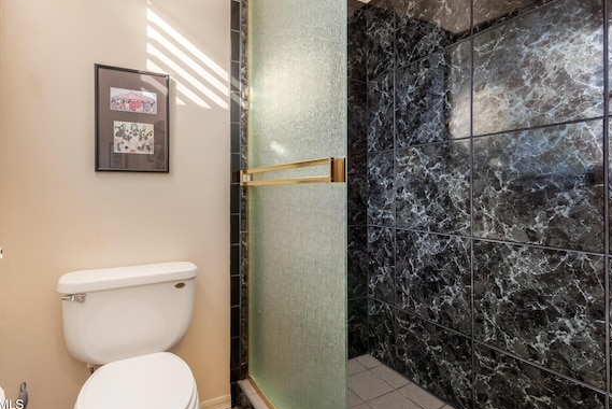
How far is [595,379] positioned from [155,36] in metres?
2.38

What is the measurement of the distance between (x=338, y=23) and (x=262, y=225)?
0.97 m

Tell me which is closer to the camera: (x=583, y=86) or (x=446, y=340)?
(x=583, y=86)

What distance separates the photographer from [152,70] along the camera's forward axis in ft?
4.99

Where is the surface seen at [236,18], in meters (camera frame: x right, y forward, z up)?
(-0.38, 1.70, 1.02)

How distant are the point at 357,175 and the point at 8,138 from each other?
1931 millimetres

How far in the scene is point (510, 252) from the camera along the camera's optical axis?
1549 millimetres

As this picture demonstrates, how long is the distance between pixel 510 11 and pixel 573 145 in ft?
2.31

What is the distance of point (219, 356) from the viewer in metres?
1.73

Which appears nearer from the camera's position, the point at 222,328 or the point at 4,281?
the point at 4,281

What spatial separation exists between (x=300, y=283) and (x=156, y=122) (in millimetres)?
1038

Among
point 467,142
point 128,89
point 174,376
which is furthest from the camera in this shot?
point 467,142

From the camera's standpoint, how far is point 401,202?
83.2 inches

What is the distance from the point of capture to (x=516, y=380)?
154 cm

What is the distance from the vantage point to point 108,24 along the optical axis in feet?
4.67

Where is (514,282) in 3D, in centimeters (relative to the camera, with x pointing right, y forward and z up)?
(96, 154, -36)

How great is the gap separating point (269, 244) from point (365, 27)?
5.99 feet

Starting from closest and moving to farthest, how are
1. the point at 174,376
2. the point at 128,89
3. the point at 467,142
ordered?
the point at 174,376, the point at 128,89, the point at 467,142

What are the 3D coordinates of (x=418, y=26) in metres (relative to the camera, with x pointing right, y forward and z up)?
(0.69, 1.97, 1.10)

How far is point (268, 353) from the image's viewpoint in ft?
5.12

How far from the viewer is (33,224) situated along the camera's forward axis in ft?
4.33

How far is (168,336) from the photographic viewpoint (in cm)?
143
